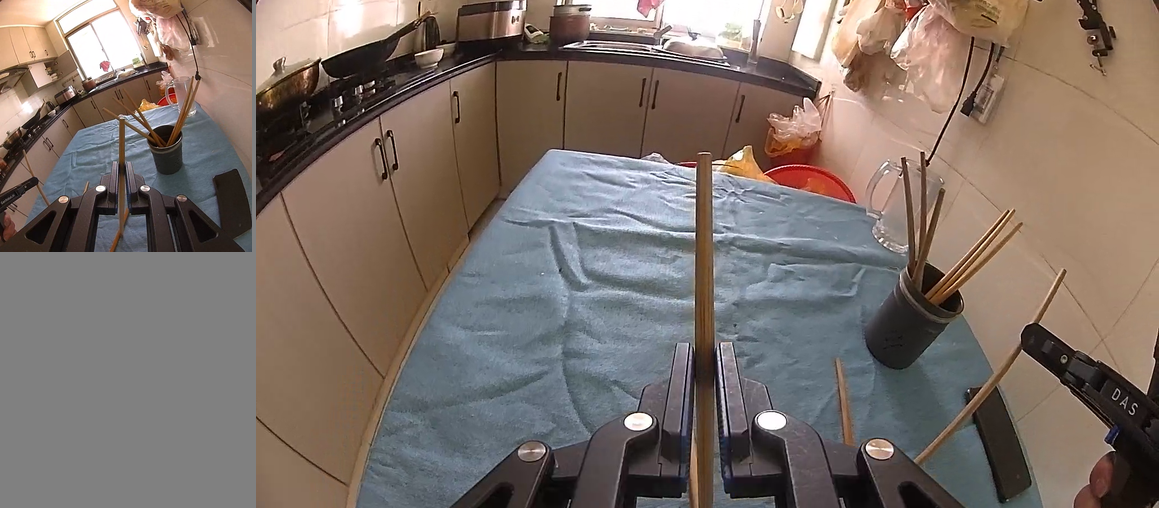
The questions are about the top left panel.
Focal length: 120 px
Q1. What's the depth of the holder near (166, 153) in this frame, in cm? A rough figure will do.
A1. Depth: 23 centimeters.

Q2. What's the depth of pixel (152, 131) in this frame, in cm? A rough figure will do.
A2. Depth: 27 centimeters.

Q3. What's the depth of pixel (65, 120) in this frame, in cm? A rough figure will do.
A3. Depth: 145 centimeters.

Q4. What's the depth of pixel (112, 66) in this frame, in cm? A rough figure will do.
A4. Depth: 190 centimeters.

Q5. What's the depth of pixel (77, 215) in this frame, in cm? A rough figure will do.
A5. Depth: 5 centimeters.

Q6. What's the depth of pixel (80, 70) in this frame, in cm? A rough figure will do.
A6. Depth: 194 centimeters.

